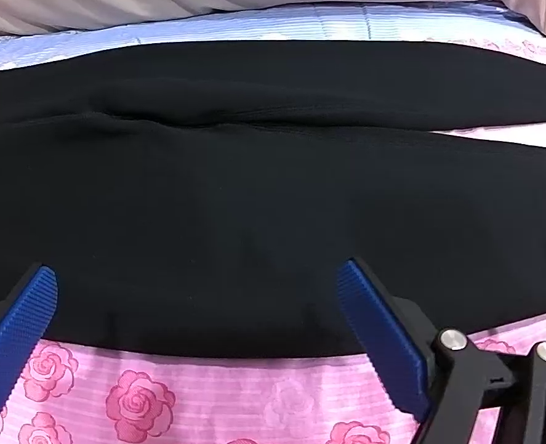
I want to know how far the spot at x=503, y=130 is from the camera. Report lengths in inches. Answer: 11.9 inches
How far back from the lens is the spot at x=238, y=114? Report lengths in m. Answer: 0.280 meters
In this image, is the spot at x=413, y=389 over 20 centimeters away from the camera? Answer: no
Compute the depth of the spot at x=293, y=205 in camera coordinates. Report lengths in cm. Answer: 23.3 centimeters
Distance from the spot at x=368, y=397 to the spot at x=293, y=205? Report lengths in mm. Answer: 122 millimeters
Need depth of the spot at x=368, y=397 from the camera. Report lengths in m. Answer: 0.170 meters
